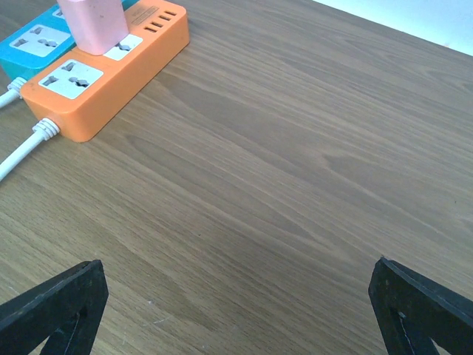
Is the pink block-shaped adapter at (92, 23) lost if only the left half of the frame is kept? no
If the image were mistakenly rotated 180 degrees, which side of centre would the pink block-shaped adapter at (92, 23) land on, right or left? right
